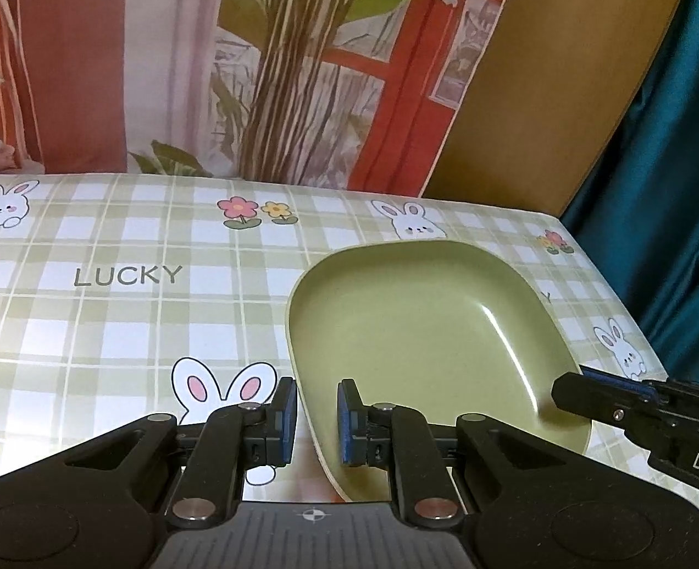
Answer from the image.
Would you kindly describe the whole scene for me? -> A black gripper with two fingers reaches toward an olive-green dish tilted up on a checked surface printed with rabbits and flowers. Another black mechanical part touches the dish's right side. Behind are a colourful printed backdrop, a brown panel and a teal curtain.
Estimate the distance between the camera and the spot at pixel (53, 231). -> 29.2 cm
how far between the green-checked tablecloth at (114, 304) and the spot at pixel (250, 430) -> 23.1 cm
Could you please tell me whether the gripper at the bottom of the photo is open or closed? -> It is partly open, with a clear gap between its two fingers.
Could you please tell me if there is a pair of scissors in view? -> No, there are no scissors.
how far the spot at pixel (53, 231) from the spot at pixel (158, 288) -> 12.4 cm
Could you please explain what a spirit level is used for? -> A spirit level is used to check whether a surface is perfectly horizontal or vertical.
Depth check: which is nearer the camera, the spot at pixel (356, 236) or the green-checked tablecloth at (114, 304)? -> the green-checked tablecloth at (114, 304)
